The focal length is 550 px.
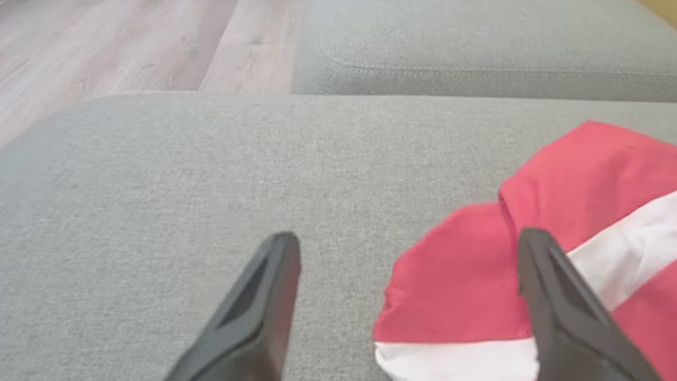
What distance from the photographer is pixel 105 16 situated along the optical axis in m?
1.774

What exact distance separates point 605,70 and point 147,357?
0.609 m

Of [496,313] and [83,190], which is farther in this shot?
[83,190]

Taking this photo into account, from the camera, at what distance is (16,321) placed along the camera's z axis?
0.944 ft

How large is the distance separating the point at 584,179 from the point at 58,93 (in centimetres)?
134.7

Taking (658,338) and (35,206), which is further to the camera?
(35,206)

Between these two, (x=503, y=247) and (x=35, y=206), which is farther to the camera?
(x=35, y=206)

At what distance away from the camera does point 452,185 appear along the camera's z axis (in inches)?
14.16

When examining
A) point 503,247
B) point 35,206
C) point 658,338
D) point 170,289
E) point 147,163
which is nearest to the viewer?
point 658,338

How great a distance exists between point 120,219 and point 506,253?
236 mm

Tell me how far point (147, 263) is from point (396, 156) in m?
0.179

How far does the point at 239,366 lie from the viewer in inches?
3.06

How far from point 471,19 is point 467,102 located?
0.864 feet

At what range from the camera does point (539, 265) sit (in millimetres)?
92

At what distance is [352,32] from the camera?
2.313ft

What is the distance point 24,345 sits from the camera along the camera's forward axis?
0.275m

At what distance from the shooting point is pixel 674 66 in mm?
662

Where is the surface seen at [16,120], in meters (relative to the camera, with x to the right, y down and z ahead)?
(-0.673, -0.147, 1.236)

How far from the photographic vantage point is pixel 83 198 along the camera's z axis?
37.3cm

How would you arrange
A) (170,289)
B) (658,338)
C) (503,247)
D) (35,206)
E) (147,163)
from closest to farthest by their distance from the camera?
(658,338) → (503,247) → (170,289) → (35,206) → (147,163)

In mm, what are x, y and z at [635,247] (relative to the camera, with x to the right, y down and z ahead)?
(122, 23, 214)

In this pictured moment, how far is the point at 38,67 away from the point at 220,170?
1.297m

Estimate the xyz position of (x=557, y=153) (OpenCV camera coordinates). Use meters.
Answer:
(0.108, -0.018, 0.261)
